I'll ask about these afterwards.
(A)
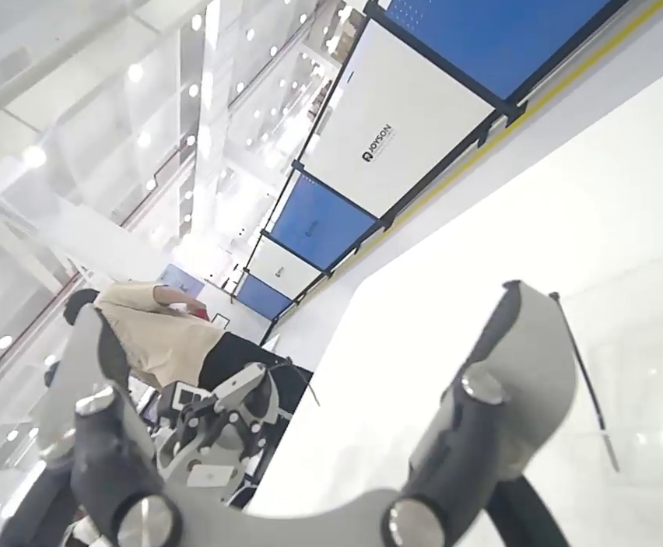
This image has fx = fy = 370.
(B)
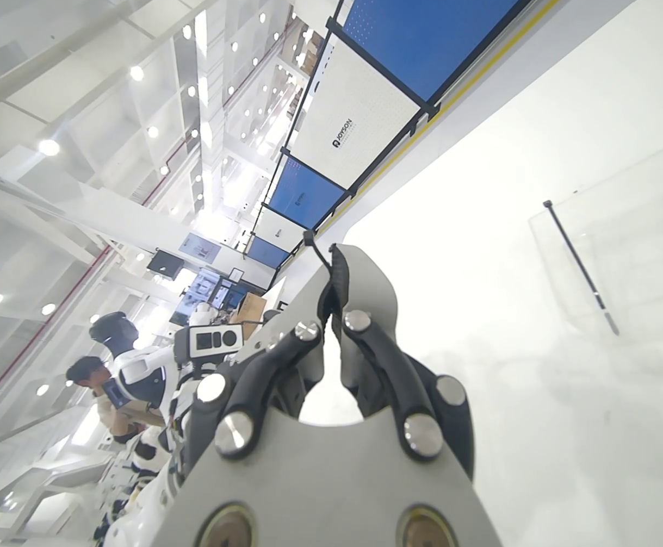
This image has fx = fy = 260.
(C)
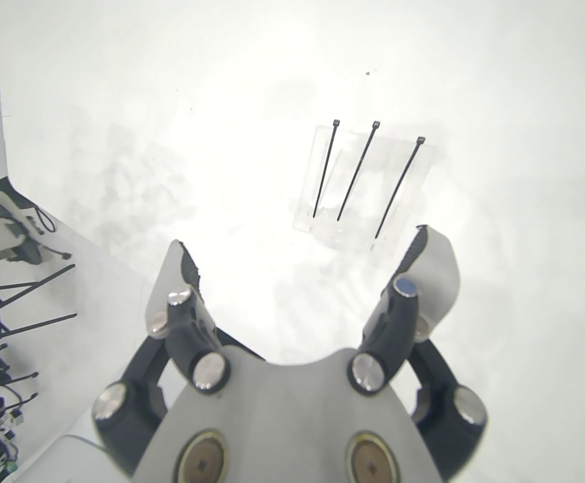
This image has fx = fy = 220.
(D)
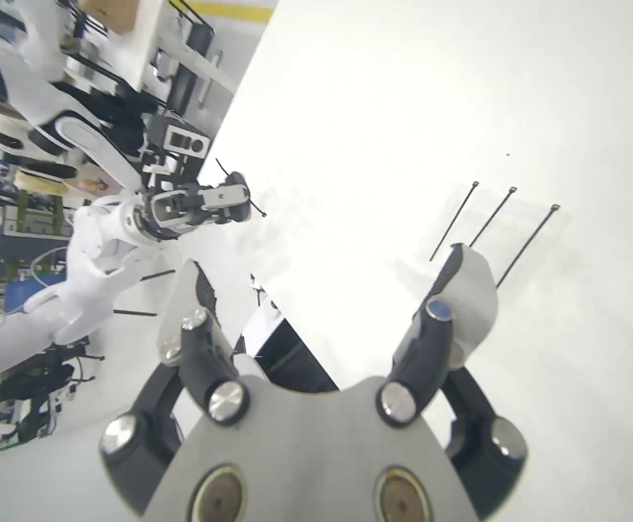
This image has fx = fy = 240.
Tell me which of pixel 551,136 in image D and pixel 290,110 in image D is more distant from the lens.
Pixel 290,110 in image D, by depth.
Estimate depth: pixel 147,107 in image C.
0.26m, roughly.
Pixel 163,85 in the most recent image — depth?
It's 2.22m away.
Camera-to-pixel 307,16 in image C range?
It's roughly 0.18m from the lens.
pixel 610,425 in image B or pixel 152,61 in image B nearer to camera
Looks like pixel 610,425 in image B.
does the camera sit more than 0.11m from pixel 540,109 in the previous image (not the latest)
Yes.
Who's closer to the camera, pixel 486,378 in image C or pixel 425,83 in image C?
Pixel 425,83 in image C is closer to the camera.
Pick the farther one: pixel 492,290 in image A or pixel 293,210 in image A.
Looks like pixel 293,210 in image A.
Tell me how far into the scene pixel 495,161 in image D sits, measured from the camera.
Its depth is about 0.25m.
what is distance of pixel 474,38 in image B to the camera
The depth is 1.61m.
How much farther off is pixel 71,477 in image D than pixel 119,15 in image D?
Around 1.47m, I think.
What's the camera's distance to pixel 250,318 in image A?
5.05m.
